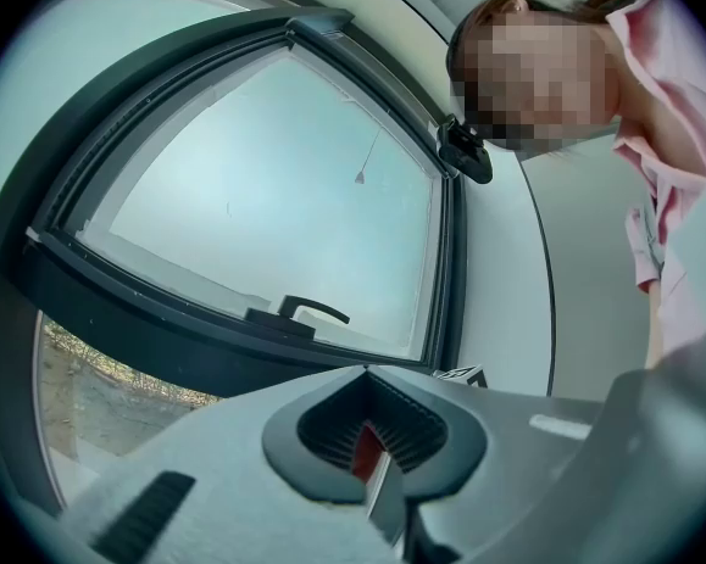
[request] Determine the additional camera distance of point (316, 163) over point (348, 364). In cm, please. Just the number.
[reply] 9.0
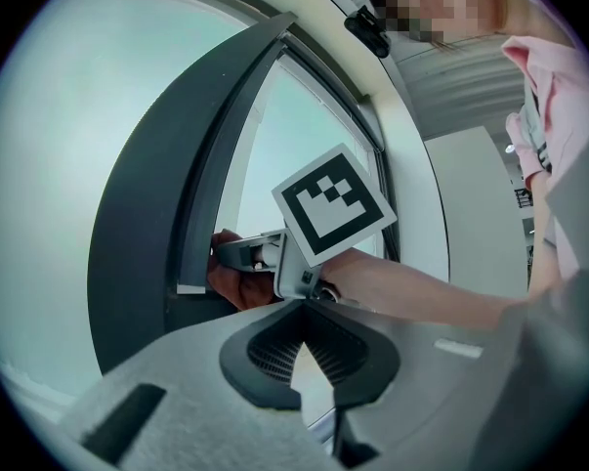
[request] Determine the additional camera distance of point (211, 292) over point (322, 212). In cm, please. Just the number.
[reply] 7.3
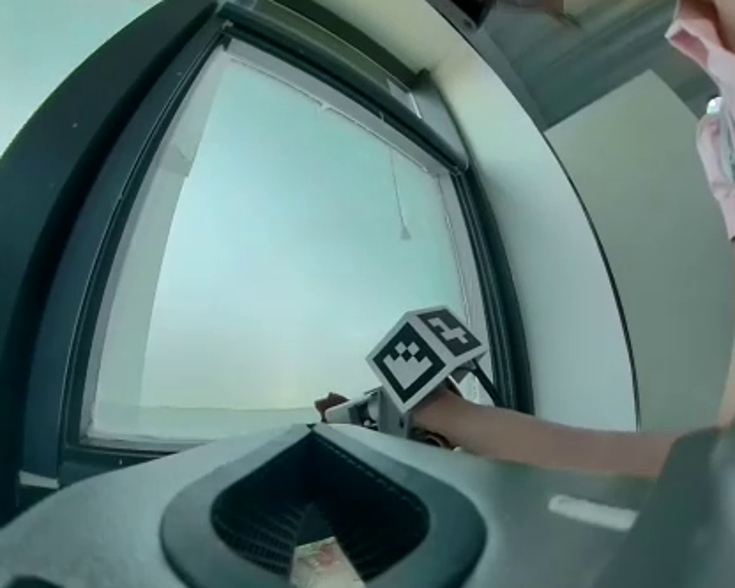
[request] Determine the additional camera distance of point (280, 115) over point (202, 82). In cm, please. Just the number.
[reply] 12.9
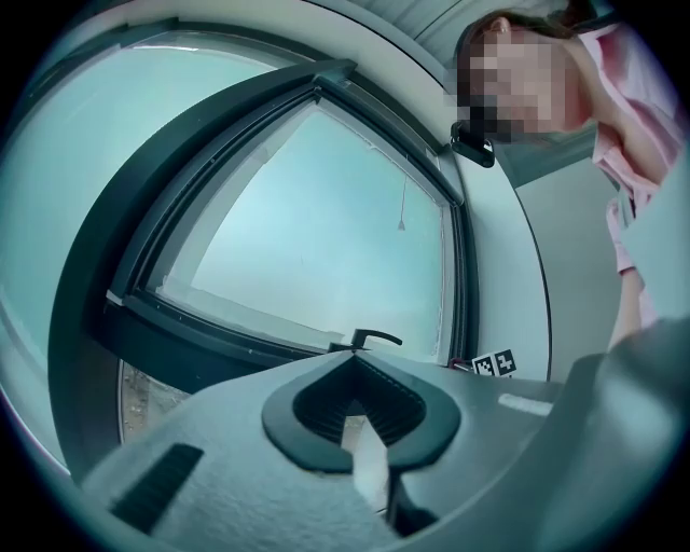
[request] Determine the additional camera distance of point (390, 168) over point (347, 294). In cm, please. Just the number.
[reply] 21.5
